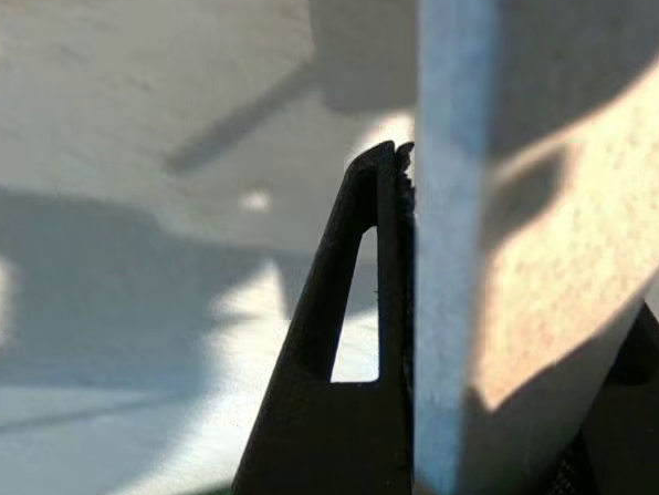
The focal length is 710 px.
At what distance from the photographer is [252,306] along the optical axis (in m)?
0.272

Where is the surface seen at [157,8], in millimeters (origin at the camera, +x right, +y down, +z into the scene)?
(-42, -58, 173)

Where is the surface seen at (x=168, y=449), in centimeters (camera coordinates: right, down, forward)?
(-7.2, 9.0, 33.6)

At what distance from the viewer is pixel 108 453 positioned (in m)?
0.324

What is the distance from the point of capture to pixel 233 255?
0.815ft

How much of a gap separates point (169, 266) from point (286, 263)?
4.0cm

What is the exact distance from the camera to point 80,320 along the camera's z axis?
25.3 centimetres

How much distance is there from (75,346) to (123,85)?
0.370 feet

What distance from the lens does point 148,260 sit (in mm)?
239

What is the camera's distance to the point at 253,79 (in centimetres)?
19.5

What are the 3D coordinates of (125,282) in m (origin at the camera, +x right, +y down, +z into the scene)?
(-0.067, 0.011, 0.244)

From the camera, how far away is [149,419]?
1.024 ft

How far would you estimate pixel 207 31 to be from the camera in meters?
0.181

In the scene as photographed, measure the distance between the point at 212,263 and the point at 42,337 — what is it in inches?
2.48

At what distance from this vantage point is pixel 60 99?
18.6cm

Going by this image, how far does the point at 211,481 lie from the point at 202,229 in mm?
185

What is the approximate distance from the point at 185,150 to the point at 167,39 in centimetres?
3.7

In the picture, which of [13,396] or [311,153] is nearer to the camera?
[311,153]

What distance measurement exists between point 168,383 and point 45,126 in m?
0.135
